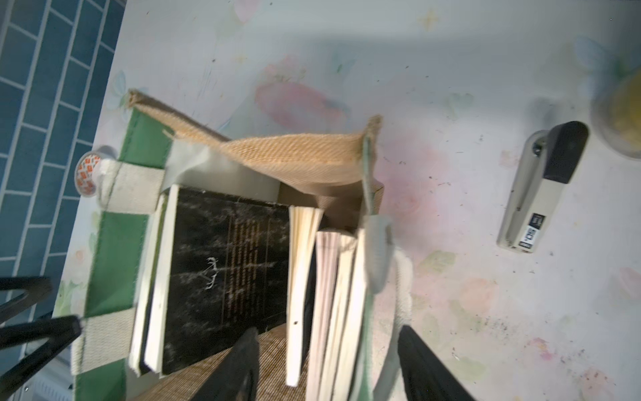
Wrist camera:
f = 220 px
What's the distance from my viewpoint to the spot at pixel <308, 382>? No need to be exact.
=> About 18 centimeters.
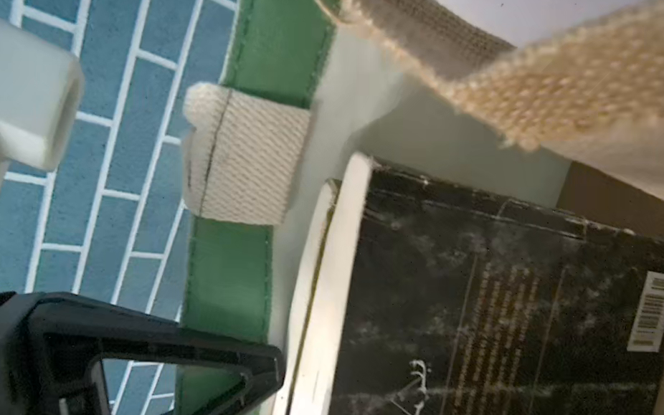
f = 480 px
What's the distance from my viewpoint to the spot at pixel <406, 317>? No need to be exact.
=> About 16 centimeters.
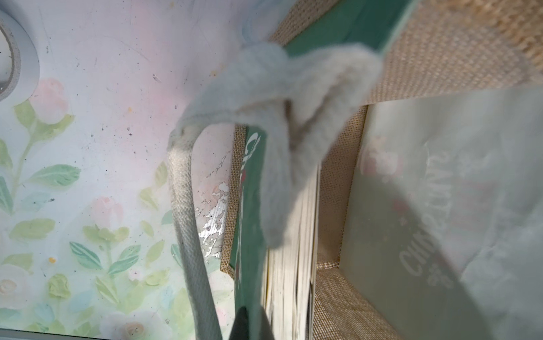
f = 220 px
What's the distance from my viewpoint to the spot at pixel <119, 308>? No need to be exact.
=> About 29 centimeters.
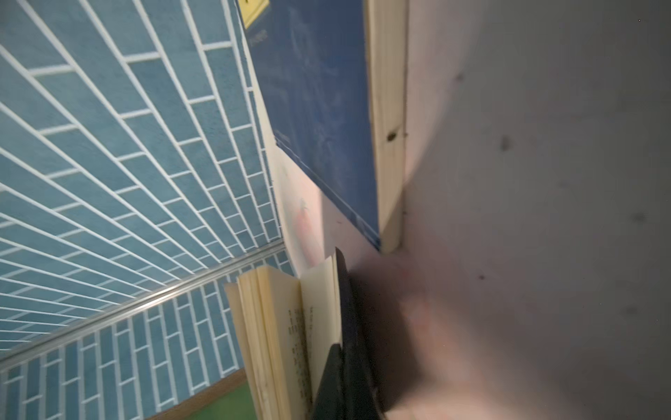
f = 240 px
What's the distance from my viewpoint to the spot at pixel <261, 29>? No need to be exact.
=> About 14 centimeters.
